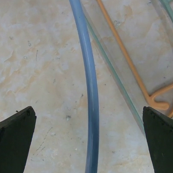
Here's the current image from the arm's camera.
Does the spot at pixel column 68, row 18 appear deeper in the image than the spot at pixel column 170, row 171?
yes

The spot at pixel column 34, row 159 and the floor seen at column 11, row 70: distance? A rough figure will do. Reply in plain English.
6 inches

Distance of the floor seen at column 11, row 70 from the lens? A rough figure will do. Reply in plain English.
The camera is 13 inches from the floor seen at column 11, row 70.

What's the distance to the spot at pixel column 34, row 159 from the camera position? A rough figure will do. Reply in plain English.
About 12 inches from the camera.

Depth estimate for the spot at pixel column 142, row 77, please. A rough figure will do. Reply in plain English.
Somewhere near 11 inches.

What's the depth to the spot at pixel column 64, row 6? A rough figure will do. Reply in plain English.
Roughly 12 inches.

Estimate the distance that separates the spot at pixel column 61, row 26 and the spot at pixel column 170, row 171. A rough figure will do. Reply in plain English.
I get 11 inches.

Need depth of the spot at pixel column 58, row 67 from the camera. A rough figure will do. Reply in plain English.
12 inches, roughly.

